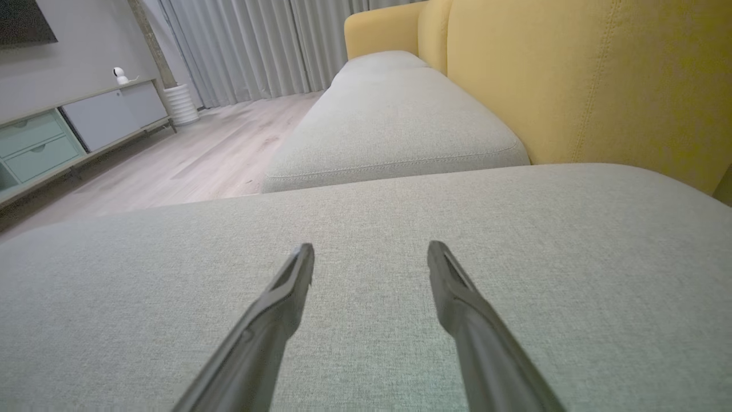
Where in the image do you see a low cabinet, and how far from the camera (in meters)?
[57, 137], 1.652 meters

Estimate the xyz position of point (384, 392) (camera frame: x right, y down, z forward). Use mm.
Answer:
(10, 93, 160)

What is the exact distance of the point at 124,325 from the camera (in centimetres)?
22.4

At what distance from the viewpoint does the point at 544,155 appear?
1.721 feet

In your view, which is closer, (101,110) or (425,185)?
(425,185)

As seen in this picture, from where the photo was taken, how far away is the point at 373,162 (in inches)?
21.64

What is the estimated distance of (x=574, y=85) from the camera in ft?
1.42

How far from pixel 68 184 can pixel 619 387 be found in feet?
9.39

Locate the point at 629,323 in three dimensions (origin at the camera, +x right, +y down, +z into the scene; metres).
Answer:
(0.166, 0.060, 0.172)

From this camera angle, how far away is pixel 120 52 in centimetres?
242.7

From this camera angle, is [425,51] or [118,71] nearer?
[425,51]

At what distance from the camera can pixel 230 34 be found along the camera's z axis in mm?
3086

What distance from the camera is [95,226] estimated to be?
40.9cm

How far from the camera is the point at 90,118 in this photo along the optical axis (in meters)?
1.84

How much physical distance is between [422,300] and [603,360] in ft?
0.36

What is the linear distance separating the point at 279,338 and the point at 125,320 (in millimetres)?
238

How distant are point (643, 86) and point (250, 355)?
58.2 cm

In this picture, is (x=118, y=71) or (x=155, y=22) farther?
(x=155, y=22)
